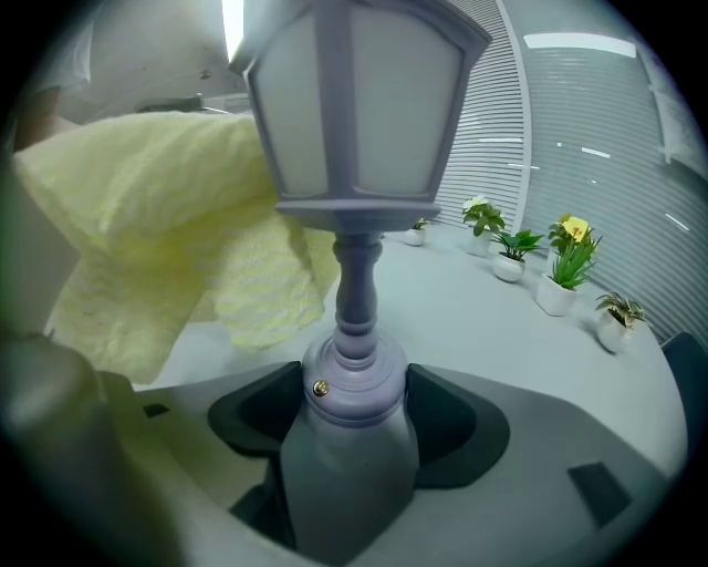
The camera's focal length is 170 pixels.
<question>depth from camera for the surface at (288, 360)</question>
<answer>Approximately 5.0 inches.</answer>
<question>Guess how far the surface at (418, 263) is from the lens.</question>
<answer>Approximately 12.5 inches.</answer>
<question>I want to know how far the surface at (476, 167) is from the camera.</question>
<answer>Approximately 22.4 inches.</answer>
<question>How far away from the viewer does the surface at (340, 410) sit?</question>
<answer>Approximately 3.2 inches.</answer>
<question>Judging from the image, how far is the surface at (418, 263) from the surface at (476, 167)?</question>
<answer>Approximately 27.6 inches.</answer>
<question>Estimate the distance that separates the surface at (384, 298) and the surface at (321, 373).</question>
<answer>Approximately 5.6 inches.</answer>
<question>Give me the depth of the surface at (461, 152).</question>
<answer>Approximately 23.6 inches.</answer>
